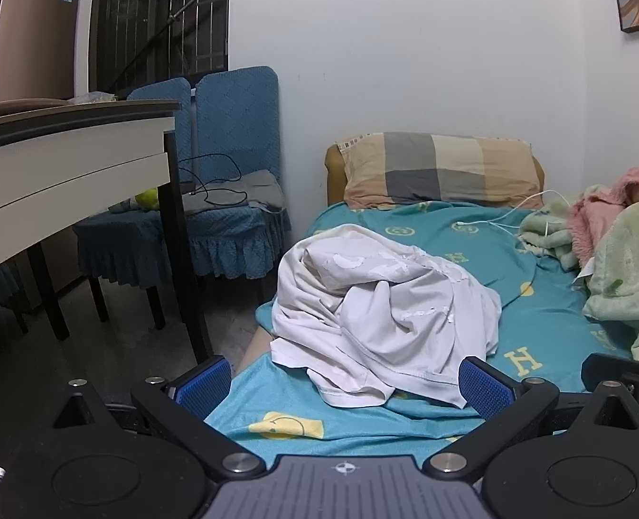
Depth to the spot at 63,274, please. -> Depth: 56.3 inches.
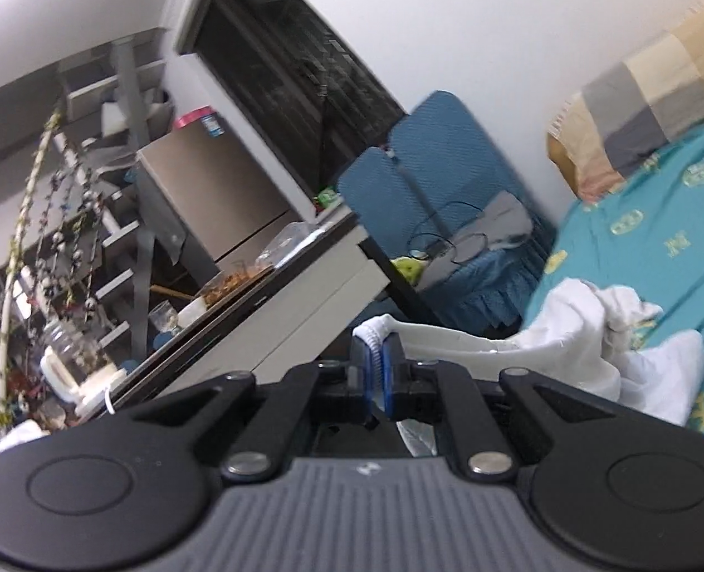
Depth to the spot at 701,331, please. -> Depth: 13.9 inches.
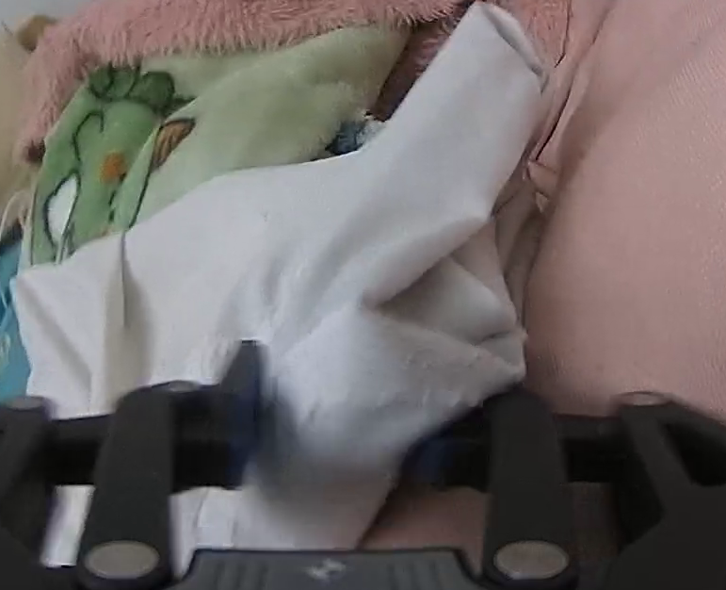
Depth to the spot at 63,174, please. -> Depth: 17.0 inches.
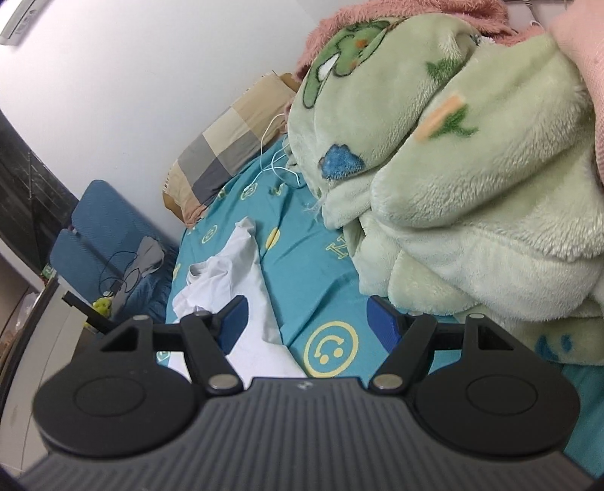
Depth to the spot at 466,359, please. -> Depth: 2.3 inches.
